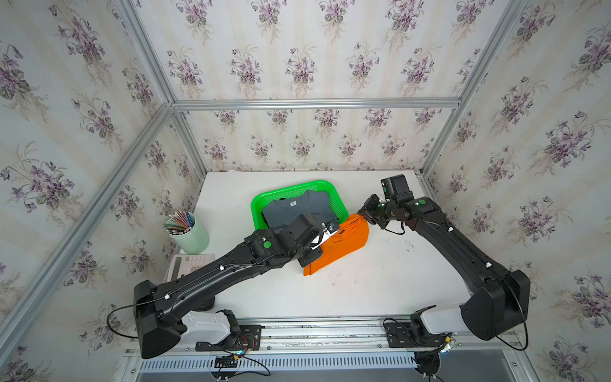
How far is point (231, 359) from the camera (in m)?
0.721
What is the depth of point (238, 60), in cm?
86.3
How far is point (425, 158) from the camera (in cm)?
121.4
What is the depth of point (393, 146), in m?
1.179
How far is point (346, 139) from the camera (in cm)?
113.9
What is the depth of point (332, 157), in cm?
121.3
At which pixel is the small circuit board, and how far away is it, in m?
(226, 361), 0.730 m
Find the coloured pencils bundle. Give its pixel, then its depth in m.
(181, 222), 0.883 m
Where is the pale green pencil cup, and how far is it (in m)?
(183, 227), 0.892 m
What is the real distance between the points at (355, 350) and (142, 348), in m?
0.597
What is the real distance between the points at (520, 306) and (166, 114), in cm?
115.4
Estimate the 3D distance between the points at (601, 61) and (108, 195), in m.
1.283
